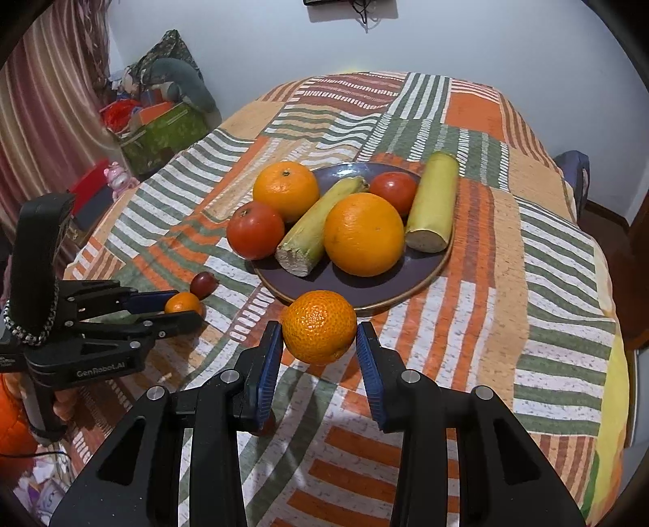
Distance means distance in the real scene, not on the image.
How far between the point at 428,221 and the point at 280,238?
11.7 centimetres

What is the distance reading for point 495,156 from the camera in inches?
10.68

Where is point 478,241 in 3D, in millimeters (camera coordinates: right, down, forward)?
(148, -26, 195)

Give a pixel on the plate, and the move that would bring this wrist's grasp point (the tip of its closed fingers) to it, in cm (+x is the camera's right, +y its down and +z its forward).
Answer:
(422, 275), offset (7.6, -3.2, 4.5)

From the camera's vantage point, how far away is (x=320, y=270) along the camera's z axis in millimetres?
209

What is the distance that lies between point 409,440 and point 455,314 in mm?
128

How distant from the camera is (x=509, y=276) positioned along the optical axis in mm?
167

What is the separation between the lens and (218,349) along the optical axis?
0.178m

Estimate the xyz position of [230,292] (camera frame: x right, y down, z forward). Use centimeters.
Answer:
(-7.6, 2.1, 21.1)

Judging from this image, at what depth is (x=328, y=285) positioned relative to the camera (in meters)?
0.198

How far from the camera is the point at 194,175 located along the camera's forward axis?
0.352m

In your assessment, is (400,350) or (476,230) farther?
(476,230)

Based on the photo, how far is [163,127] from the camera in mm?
1054

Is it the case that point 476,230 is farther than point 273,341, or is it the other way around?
point 476,230

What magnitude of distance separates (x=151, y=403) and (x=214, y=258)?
19.8 centimetres

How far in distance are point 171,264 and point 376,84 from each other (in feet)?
1.665

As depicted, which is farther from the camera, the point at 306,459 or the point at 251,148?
the point at 251,148

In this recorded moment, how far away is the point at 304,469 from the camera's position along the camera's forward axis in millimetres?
113
